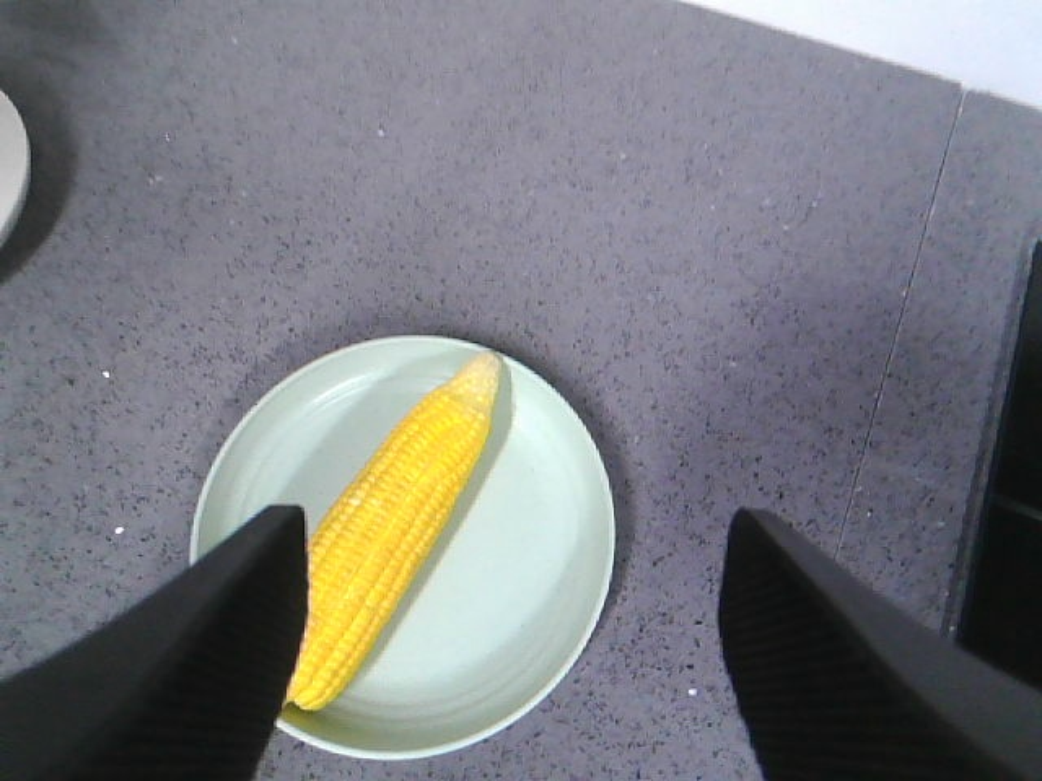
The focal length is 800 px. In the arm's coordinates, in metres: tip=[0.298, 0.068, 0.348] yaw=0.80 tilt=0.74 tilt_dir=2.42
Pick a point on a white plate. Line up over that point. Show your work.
White plate: pixel (494, 622)
Going straight down, the gripper lands at: (530, 643)
Error right in the picture ≈ -0.018 m
Error up in the picture ≈ 0.009 m
Picture right, in the arm's axes = (cos(yaw), sin(yaw)) = (cos(0.80), sin(0.80)) = (0.697, 0.717)
Picture up, in the arm's axes = (-sin(yaw), cos(yaw)) = (-0.717, 0.697)
Move = error right · picture right + error up · picture up = -0.018 · (0.697, 0.717) + 0.009 · (-0.717, 0.697) = (-0.019, -0.007) m
New position = tip + move = (0.298, 0.068) + (-0.019, -0.007) = (0.279, 0.061) m
Distance to move = √((-0.019)² + (-0.007)²) = 0.02025 m
Lined up before the move (within 0.02 m)? 0.02025 ≥ 0.02, so no
